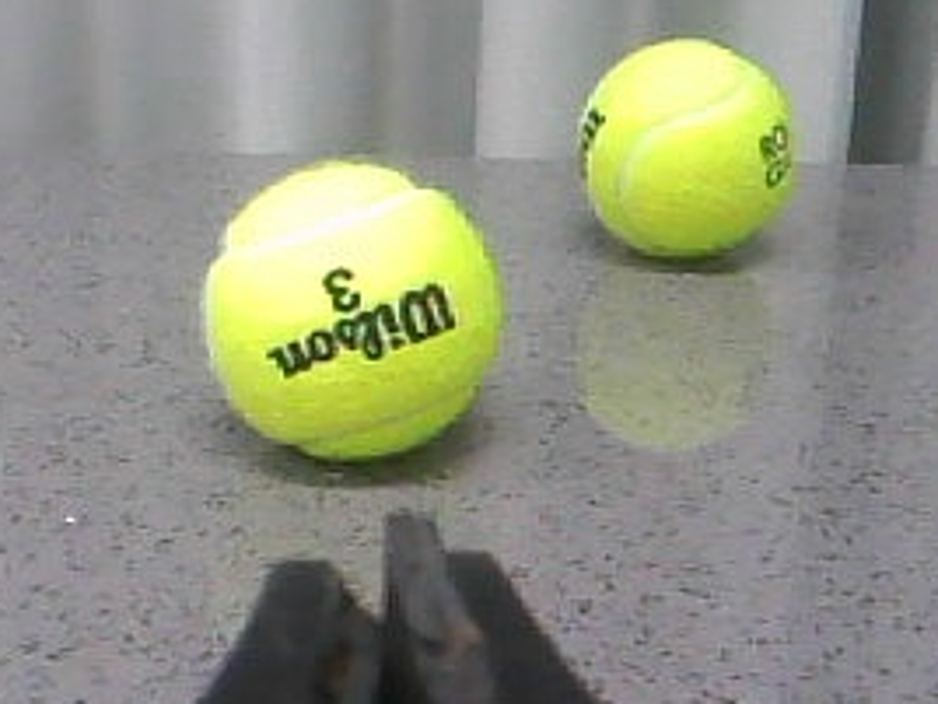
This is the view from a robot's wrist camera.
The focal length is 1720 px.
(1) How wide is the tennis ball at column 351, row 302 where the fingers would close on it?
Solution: approx. 6.3 centimetres
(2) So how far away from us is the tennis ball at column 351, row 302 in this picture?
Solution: approx. 36.4 centimetres
